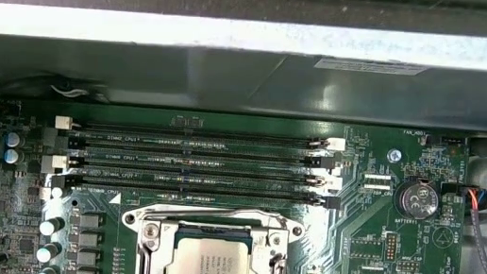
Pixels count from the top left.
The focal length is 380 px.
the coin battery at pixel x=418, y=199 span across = 23 millimetres
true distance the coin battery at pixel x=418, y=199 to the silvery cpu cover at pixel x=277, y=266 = 87 millimetres
